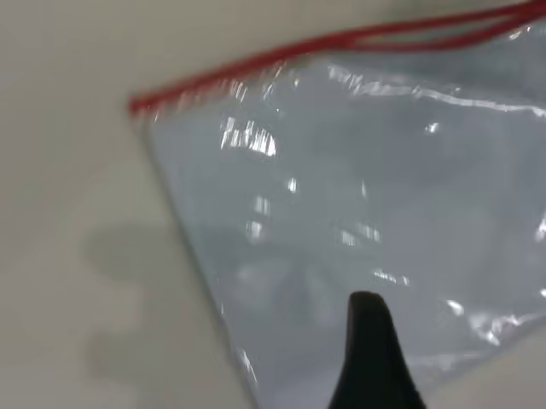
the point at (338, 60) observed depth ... 34 centimetres.
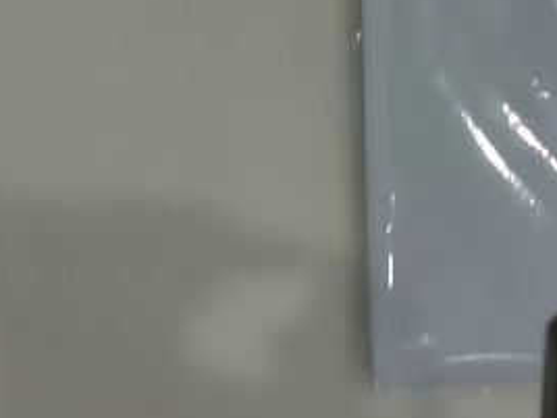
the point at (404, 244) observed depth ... 38 centimetres.
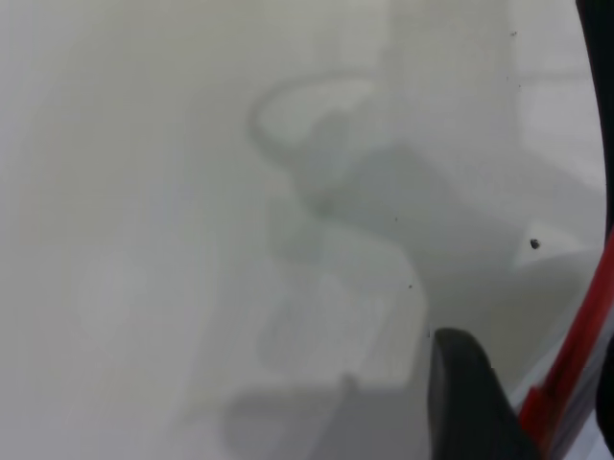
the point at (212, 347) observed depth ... 25 centimetres.
